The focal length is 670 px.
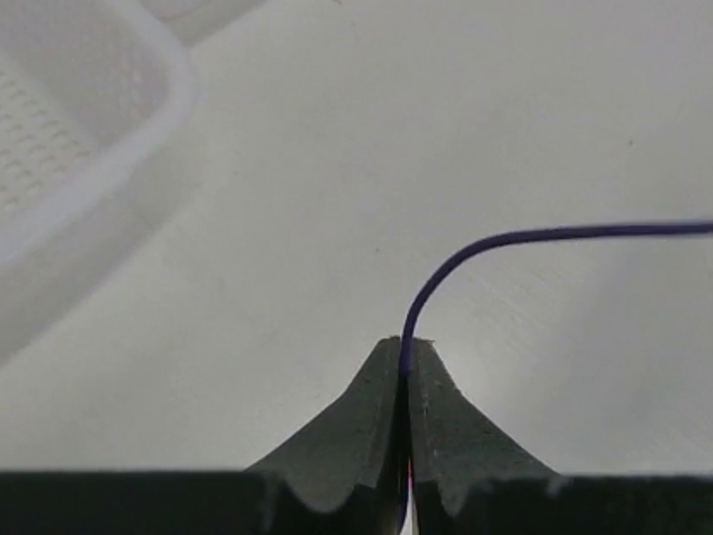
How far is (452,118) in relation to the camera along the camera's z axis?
0.46 meters

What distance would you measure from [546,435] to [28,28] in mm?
384

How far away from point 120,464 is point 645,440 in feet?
0.98

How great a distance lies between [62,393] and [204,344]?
7.6 centimetres

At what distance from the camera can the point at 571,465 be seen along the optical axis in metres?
0.38

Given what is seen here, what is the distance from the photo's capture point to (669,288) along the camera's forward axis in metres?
0.43

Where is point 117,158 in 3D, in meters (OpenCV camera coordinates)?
(-0.106, -0.047, 0.299)

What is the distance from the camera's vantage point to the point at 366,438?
8.9 centimetres

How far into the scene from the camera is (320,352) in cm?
38.4

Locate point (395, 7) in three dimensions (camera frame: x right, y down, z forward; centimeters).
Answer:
(2.6, -18.7, 48.5)

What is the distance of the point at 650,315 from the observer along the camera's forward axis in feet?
1.39

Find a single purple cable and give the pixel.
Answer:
(630,231)

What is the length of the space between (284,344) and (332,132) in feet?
0.48

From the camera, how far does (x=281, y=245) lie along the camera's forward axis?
1.329 feet

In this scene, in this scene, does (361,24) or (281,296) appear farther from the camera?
(361,24)

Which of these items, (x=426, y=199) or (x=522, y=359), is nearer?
(x=522, y=359)

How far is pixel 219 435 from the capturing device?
1.181ft

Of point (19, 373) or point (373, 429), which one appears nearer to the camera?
point (373, 429)
